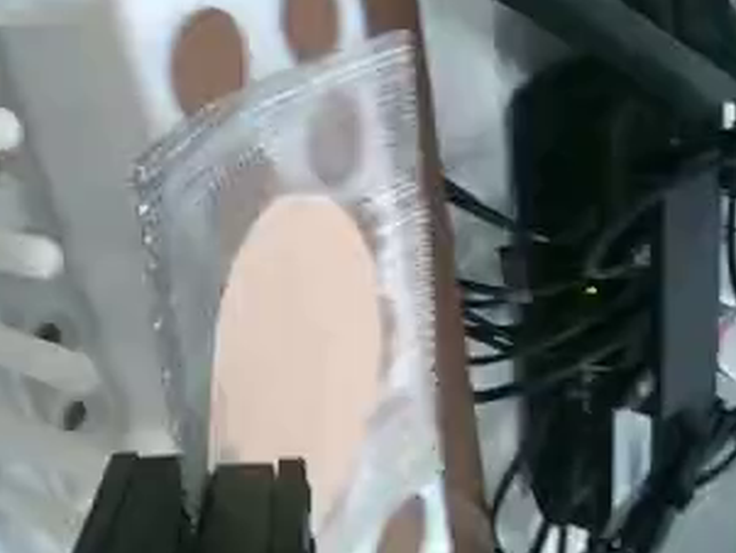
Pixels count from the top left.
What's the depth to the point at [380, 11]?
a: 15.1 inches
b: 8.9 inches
a: 15.1 inches
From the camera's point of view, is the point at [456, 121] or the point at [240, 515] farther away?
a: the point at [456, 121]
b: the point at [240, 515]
a: the point at [456, 121]
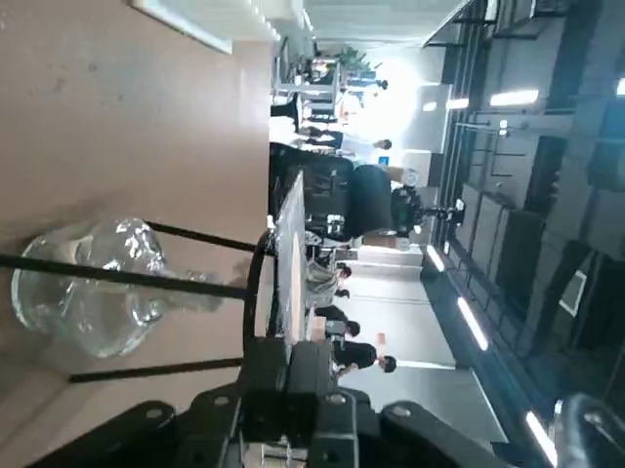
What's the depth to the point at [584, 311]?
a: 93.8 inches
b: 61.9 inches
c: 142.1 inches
c: 142.1 inches
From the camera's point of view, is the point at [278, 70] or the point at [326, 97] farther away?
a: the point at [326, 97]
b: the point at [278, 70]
a: the point at [326, 97]
